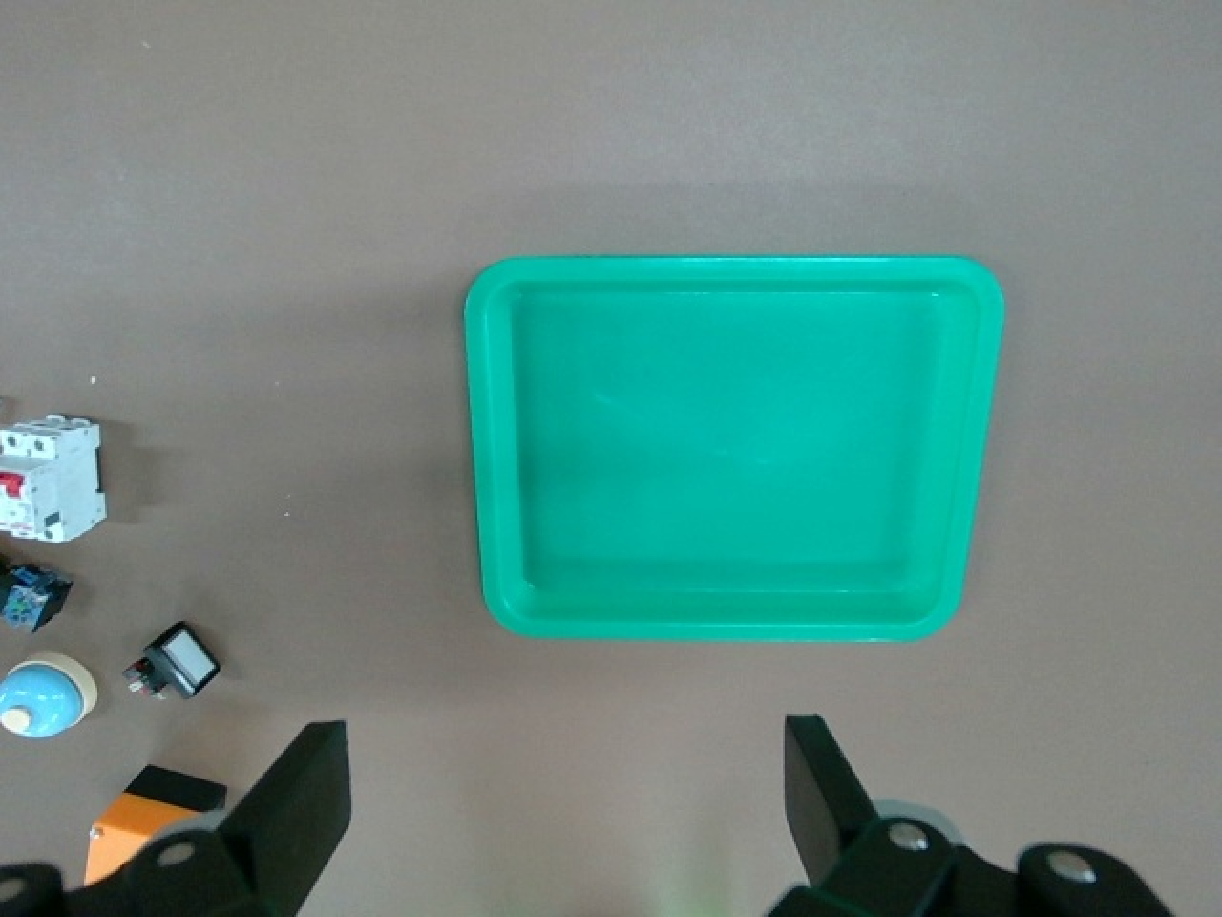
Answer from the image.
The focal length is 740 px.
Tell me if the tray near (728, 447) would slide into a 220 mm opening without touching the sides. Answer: No.
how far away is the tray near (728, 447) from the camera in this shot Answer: 50.2 cm.
